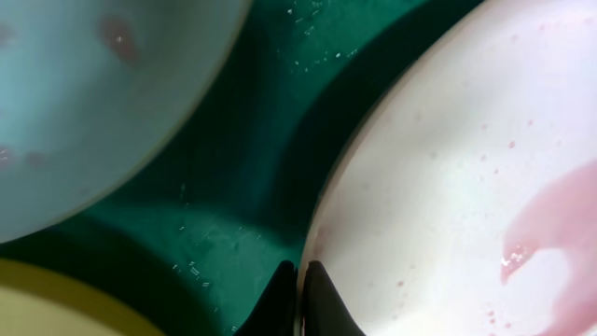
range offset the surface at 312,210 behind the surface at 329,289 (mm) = 30
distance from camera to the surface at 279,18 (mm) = 79
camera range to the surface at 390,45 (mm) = 89
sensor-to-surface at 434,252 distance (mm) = 118
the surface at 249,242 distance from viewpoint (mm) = 103
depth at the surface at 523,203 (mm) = 120
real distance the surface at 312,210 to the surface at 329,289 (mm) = 34
